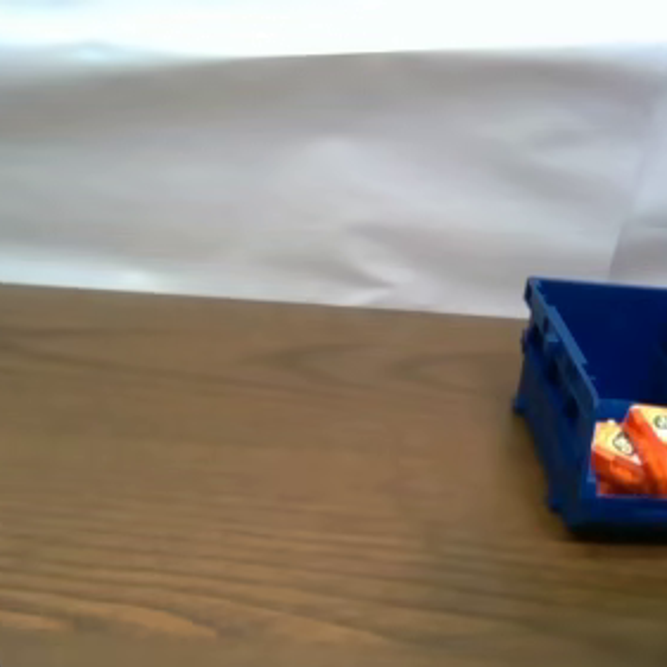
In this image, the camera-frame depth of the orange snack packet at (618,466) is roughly 0.39 m.
